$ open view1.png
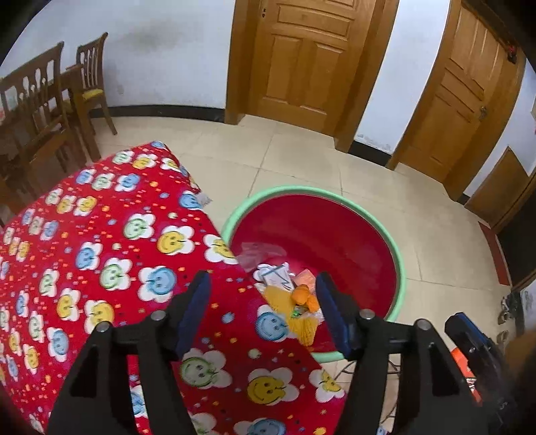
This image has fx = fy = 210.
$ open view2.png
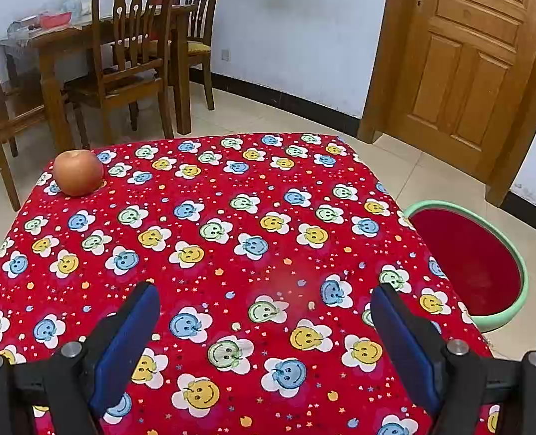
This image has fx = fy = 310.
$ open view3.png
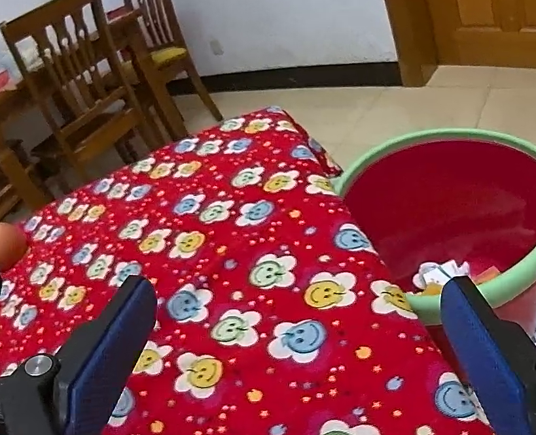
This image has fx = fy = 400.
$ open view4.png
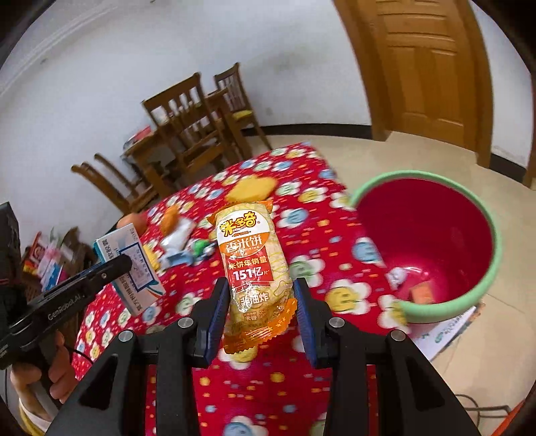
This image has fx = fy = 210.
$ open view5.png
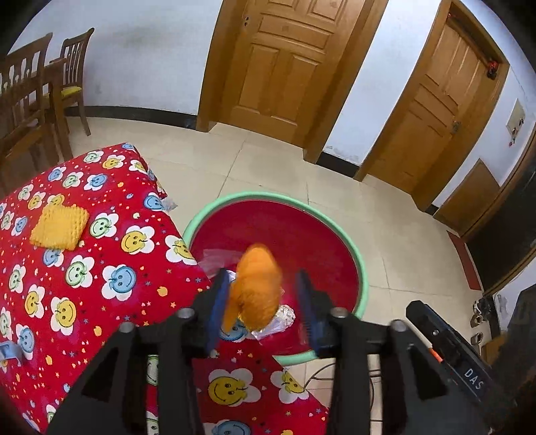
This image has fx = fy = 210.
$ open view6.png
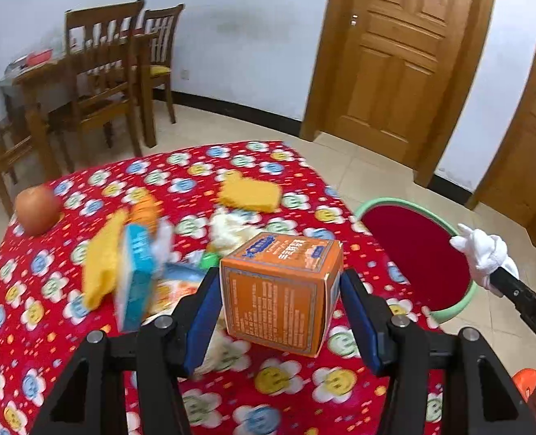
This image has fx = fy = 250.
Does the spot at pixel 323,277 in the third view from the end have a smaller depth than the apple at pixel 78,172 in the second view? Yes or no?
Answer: Yes.
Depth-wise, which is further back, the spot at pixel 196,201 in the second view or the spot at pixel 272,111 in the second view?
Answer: The spot at pixel 272,111 in the second view.
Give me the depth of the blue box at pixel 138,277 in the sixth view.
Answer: 154 mm.
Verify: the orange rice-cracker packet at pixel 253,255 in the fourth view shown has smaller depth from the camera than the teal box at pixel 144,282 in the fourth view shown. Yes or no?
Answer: Yes.
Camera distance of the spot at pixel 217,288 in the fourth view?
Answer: 103 mm.
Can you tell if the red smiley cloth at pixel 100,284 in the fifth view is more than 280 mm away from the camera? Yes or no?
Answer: No.
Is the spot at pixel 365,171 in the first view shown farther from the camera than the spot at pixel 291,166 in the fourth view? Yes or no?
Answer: Yes.
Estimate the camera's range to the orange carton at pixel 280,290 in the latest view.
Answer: 93 mm.
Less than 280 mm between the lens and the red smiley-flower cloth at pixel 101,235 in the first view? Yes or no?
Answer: Yes.
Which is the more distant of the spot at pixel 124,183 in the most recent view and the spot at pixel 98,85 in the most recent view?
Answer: The spot at pixel 98,85 in the most recent view.
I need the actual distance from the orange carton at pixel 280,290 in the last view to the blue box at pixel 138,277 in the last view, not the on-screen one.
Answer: 114 mm.
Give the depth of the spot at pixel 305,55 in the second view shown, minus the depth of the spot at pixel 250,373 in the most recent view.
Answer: 1520 mm.
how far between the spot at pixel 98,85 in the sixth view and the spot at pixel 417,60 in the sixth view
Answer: 1844 mm.
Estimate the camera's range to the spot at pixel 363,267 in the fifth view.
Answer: 252 mm.
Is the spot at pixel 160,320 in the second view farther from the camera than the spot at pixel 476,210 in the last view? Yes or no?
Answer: No.
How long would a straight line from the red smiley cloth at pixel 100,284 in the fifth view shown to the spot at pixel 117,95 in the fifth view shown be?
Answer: 1919 mm.
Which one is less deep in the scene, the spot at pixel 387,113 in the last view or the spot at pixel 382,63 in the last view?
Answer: The spot at pixel 382,63 in the last view.
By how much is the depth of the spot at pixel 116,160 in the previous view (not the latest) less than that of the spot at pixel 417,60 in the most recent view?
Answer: 936 mm.
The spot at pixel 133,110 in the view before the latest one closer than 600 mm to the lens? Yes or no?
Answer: No.
